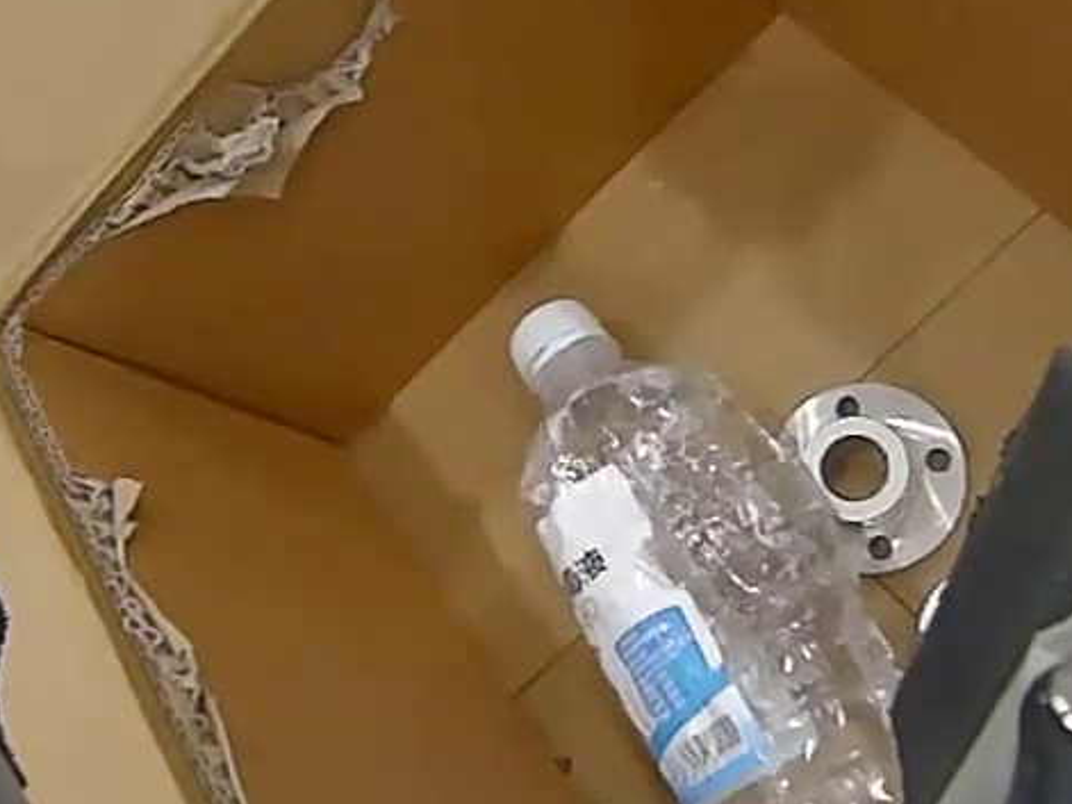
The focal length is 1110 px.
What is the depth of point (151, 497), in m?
0.278
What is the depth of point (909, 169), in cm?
34.9
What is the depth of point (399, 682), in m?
0.309
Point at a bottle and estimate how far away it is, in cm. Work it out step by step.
Pixel: (695, 545)
Endpoints: (592, 645), (830, 515)
Size in pixels = sqrt((830 - 592)^2 + (645 - 515)^2) = 271 px
Real size: about 7.4 cm
Distance = focal length * real size / size in pixels = 1110 * 7.4 / 271 = 30.3 cm
